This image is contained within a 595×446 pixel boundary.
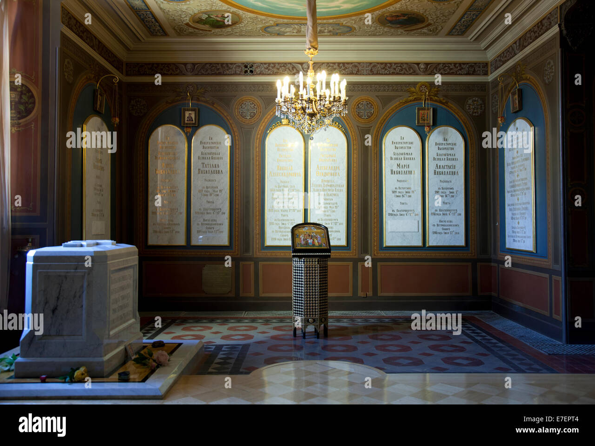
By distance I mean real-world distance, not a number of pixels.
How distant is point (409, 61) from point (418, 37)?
0.39 meters

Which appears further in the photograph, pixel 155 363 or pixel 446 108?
pixel 446 108

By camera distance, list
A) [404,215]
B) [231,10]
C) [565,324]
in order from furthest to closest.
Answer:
[404,215] → [231,10] → [565,324]

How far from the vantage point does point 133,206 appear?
731 cm

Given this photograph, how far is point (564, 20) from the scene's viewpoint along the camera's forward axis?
5.24 metres

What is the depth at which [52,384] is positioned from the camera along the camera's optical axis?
339 centimetres

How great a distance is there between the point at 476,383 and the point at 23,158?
16.2 ft

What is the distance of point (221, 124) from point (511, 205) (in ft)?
14.9

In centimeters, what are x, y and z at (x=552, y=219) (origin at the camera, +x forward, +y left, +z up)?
(554, -307, 5)

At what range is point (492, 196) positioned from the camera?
723 cm

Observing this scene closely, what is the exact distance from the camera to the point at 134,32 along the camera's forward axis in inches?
267

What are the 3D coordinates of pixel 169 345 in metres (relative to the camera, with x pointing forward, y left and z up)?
(4.66, 1.30, -1.24)

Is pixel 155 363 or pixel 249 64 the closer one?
pixel 155 363

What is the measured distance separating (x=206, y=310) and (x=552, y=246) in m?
4.97

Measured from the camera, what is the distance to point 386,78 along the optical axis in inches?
289

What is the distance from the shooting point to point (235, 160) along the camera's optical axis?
7.34 meters

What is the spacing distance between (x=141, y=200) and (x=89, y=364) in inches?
162

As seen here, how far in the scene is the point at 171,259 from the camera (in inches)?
289

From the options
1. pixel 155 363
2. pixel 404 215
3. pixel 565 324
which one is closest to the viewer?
pixel 155 363

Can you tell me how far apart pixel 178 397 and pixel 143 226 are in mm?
4404

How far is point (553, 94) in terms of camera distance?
550 centimetres

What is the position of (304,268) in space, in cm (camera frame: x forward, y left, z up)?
(535, -8, -53)
